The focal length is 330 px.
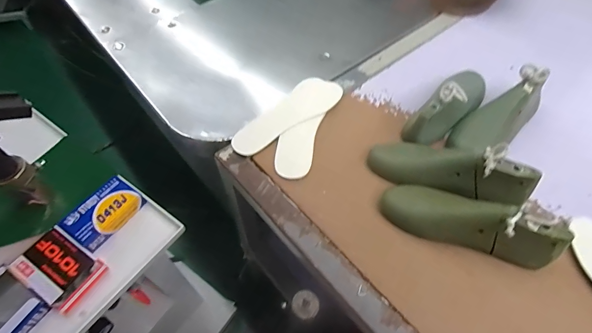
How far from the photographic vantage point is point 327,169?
54.4cm

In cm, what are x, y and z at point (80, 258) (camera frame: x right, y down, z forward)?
(-34.5, 14.6, 53.2)

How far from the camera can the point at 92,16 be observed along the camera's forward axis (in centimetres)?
115.8

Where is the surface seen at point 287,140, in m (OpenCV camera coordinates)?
(-0.014, -0.045, 0.571)

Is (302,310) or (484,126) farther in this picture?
(484,126)

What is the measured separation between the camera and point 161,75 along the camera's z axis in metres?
0.66

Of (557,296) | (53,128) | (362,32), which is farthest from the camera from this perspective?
(362,32)

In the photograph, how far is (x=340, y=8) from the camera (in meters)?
0.85

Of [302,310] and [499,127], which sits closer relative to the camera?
[302,310]

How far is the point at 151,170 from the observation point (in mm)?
1316

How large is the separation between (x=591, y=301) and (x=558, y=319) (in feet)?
0.19

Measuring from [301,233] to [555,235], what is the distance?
325mm

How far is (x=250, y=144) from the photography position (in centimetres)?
57.0

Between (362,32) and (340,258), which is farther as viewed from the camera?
(362,32)

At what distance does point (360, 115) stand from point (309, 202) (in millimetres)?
204

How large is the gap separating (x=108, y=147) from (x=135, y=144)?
232 mm

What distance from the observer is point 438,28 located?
29.66 inches

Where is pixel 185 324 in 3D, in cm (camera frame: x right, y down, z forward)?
(-31.9, 45.6, 95.8)

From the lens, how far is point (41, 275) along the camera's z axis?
511 millimetres

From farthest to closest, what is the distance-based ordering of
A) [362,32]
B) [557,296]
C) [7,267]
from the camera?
[362,32], [7,267], [557,296]

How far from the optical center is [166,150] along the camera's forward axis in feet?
4.28

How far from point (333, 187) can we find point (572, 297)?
347 mm

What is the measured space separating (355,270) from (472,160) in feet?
0.76
